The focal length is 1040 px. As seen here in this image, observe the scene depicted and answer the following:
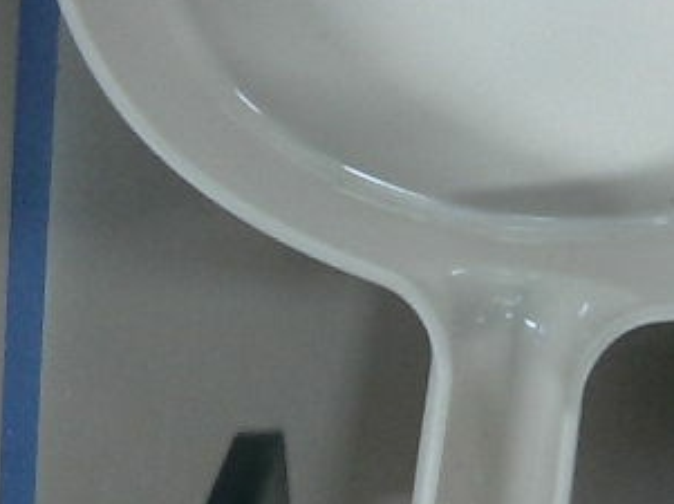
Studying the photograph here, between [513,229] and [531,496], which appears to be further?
[513,229]

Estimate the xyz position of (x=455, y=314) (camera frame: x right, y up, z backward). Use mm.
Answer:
(25, -13, -219)

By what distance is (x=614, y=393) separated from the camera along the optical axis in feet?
0.867

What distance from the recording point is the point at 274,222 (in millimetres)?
236

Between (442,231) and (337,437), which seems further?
(337,437)

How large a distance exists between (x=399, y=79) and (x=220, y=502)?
0.148m

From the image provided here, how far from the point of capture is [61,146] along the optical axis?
27.5 cm

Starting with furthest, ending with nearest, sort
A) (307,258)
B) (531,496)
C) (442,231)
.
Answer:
(307,258)
(442,231)
(531,496)

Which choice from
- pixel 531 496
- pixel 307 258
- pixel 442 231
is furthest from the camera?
pixel 307 258

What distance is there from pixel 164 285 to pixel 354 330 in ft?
0.167

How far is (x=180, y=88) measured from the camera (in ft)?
0.815

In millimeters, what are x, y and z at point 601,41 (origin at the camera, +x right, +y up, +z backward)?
(65, 52, -250)

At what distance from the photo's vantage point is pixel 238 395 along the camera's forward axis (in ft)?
0.898

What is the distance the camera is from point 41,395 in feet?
0.914

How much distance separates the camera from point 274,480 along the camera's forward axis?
0.465 feet

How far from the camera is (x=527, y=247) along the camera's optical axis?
24.1cm

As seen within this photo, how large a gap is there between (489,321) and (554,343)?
1.4 cm

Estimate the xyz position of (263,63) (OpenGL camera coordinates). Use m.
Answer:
(-0.018, 0.046, -0.258)

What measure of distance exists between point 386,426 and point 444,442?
62 millimetres

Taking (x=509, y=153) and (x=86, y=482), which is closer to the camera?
(x=509, y=153)

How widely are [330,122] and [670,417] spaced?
11.6 centimetres

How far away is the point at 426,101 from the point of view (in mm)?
257

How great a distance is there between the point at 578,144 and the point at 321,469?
4.21 inches
